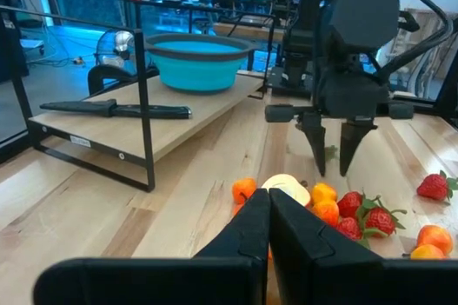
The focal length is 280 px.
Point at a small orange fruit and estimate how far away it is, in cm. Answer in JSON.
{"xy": [326, 208], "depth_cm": 30.4}
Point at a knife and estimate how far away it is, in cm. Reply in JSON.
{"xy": [103, 109], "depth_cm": 40.0}
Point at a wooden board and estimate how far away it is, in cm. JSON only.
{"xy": [116, 132], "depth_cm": 36.9}
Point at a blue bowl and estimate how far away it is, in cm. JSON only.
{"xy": [198, 60], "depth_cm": 45.7}
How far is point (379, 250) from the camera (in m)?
0.29
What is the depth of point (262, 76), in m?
0.71
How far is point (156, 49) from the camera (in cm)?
45.3
